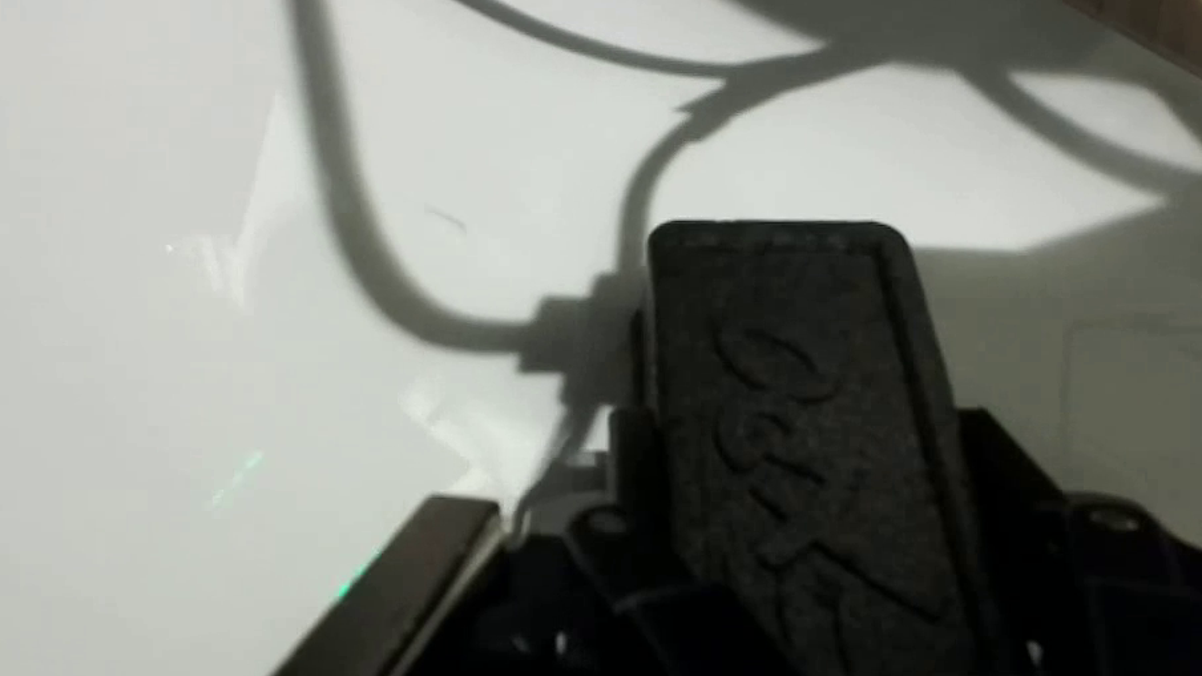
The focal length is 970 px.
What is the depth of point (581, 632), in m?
0.12
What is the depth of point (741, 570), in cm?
13.3
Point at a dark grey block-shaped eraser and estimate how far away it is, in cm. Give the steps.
Pixel: (790, 333)
Opposite edges: (669, 492), (955, 422)
Size in pixels = sqrt((955 - 669)^2 + (492 - 422)^2) = 294 px
Real size: about 4.6 cm
Depth = focal length * real size / size in pixels = 970 * 4.6 / 294 = 15.2 cm
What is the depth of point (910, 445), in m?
0.15
